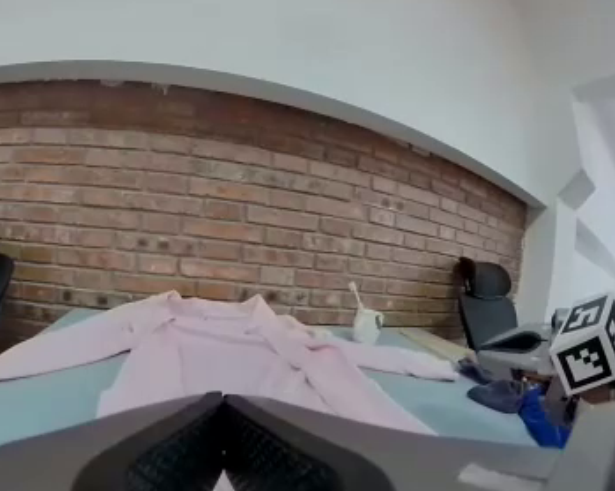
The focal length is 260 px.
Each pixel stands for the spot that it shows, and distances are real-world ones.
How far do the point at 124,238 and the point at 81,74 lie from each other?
490 millimetres

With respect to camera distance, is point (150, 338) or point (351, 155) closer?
point (150, 338)

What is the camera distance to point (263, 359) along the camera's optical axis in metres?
0.494

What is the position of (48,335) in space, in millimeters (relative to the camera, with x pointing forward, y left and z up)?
(335, 490, -175)

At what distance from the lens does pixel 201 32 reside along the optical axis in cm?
56.4

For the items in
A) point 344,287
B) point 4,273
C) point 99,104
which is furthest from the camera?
point 344,287

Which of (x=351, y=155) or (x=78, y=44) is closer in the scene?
(x=78, y=44)

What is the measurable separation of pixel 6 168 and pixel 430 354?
4.441ft

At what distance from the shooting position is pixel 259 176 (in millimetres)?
784

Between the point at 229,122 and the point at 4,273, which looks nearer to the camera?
the point at 4,273

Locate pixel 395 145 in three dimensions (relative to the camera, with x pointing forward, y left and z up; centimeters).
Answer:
(101.3, -34.0, 37.2)

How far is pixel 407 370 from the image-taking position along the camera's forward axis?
59.4 centimetres

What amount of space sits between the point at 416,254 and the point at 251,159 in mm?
718

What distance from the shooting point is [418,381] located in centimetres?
55.4

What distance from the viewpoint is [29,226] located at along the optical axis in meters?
0.479

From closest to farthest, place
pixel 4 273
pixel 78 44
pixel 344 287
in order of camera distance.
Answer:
1. pixel 4 273
2. pixel 78 44
3. pixel 344 287

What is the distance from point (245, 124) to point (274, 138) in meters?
0.096

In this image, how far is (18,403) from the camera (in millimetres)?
165

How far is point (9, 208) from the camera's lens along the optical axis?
1.467ft

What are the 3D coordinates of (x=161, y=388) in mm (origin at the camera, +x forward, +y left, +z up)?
(303, 196, -205)

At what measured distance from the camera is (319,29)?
2.350 feet

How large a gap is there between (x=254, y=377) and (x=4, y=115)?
3.343 ft

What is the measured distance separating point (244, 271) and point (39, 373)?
58.2 cm
